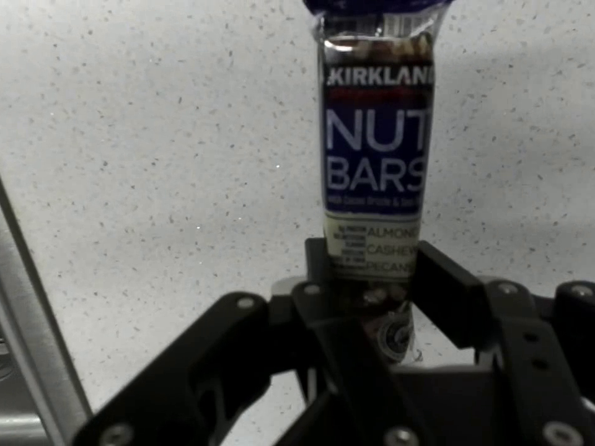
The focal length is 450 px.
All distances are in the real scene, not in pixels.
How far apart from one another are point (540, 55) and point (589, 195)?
8.5 centimetres

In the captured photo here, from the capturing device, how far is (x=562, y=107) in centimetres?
24.4

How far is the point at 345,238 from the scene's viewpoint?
0.468ft

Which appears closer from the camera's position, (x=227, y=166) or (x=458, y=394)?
(x=458, y=394)

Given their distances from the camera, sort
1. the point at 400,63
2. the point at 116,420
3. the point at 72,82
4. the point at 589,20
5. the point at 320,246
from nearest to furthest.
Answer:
the point at 116,420 < the point at 400,63 < the point at 320,246 < the point at 589,20 < the point at 72,82

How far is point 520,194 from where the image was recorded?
263mm

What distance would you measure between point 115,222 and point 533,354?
263mm

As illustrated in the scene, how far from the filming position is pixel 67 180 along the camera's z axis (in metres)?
0.28

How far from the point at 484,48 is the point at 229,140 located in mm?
147

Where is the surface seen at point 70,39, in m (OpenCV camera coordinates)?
(-0.129, -0.104, 0.253)

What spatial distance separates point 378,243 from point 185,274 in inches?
7.54

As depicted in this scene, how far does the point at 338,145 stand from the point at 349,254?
0.118 ft

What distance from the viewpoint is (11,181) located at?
11.37 inches

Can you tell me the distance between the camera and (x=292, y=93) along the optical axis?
0.832 ft

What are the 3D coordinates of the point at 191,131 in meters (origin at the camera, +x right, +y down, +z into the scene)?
(-0.063, -0.054, 0.266)

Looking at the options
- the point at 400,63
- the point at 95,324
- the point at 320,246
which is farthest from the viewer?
the point at 95,324

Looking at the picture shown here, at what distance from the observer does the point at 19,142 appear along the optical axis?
0.913 feet

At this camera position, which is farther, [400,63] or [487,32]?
[487,32]

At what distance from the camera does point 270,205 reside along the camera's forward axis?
0.28m

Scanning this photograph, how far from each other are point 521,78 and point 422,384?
20.6cm

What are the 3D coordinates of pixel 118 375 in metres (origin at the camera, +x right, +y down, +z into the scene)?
(-0.135, 0.115, 0.340)

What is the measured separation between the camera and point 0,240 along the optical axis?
1.002 ft

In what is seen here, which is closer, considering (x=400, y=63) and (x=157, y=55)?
(x=400, y=63)
